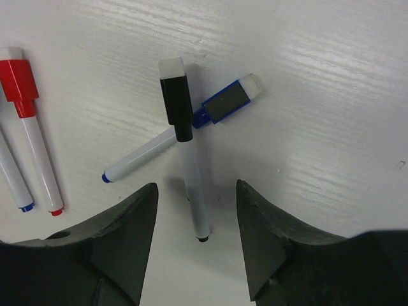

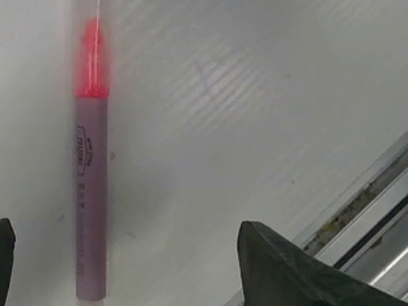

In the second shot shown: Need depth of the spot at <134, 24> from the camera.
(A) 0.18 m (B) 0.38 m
A
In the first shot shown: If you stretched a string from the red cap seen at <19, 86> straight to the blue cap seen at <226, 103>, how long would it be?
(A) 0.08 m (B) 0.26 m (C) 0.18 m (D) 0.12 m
D
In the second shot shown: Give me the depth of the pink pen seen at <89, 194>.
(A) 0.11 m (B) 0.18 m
B
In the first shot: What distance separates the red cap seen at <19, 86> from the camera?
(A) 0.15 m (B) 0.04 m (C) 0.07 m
A
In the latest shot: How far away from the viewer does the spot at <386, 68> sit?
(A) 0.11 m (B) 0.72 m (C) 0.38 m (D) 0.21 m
D
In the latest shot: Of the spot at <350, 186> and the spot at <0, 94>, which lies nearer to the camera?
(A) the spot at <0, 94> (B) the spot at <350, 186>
A
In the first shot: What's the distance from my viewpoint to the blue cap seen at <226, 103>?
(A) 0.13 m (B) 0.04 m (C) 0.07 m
A
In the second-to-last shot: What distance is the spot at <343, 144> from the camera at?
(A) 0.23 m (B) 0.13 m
B
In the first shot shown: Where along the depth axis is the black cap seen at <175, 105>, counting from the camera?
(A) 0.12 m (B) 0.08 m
A
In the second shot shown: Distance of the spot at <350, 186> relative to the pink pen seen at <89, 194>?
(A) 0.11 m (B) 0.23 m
A
